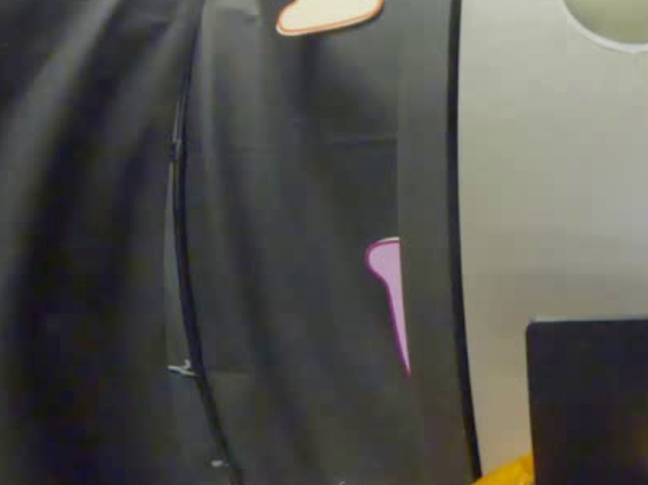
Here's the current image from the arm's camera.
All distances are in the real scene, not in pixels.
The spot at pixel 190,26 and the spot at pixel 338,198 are 8 in apart.
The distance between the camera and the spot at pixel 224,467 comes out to 15 in.
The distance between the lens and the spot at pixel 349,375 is 12 in.
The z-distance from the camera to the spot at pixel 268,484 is 14 in.
